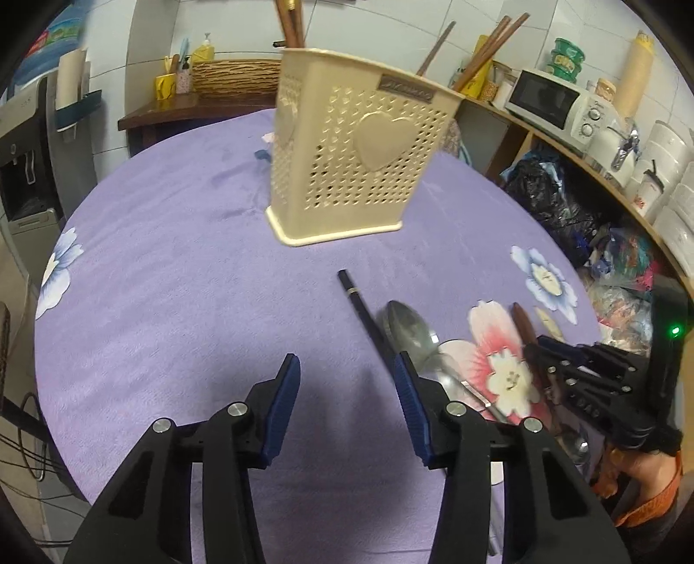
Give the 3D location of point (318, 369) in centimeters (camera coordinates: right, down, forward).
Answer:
(-1.7, 4.7, 15.3)

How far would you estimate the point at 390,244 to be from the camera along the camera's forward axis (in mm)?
252

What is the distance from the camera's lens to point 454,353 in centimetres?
18.5

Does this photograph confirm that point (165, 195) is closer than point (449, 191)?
Yes

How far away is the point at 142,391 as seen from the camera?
11.0cm

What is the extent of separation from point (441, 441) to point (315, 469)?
0.083 meters

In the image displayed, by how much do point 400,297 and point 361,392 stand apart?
0.285ft

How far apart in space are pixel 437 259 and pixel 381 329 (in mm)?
117

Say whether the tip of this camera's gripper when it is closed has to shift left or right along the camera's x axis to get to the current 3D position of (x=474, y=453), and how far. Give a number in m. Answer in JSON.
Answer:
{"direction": "right", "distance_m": 0.033}

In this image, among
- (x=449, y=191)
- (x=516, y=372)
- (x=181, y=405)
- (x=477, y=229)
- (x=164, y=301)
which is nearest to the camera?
(x=181, y=405)

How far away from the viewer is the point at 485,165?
3.402 ft

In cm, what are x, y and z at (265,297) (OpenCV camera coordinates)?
(-5.6, 0.5, 17.7)

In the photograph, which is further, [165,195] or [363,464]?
[165,195]

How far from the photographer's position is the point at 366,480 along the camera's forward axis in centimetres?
11.5

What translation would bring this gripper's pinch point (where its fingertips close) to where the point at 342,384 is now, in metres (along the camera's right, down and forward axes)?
(-0.003, 0.020, 0.020)

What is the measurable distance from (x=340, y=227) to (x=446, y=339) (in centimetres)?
13.0

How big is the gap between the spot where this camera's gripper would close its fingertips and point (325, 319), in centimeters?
5.3

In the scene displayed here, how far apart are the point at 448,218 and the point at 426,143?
0.151 metres

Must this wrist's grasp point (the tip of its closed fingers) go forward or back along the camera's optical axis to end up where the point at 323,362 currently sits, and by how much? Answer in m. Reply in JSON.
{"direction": "forward", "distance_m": 0.027}

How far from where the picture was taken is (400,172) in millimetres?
209

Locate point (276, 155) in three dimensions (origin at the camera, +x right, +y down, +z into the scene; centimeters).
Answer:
(-5.7, -10.8, 18.7)

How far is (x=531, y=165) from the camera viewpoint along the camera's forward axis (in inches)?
24.44

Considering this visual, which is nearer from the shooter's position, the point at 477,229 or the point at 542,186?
the point at 477,229

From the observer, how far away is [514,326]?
0.221 meters

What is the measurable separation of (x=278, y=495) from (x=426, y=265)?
22.0 centimetres

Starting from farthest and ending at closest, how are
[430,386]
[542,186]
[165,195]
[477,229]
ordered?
[542,186], [477,229], [165,195], [430,386]

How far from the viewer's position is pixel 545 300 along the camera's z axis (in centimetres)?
26.9
